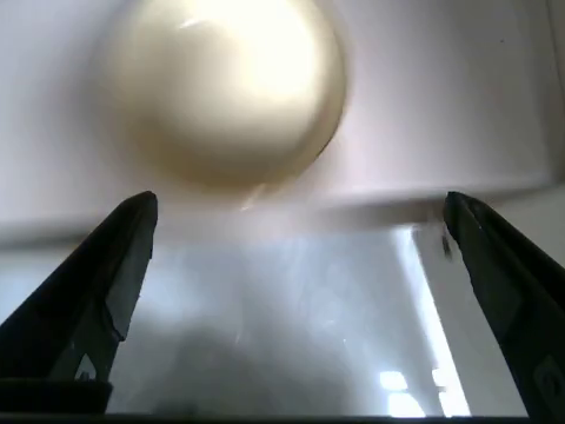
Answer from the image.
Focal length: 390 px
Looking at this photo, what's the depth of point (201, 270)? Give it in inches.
25.9in.

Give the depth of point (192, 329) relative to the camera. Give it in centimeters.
That's 64.4cm.

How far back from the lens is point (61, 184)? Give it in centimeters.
Close to 26.8cm.

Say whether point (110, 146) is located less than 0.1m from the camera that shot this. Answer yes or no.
No

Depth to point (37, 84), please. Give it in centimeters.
I'd say 29.0cm.

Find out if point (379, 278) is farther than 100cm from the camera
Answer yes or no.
No

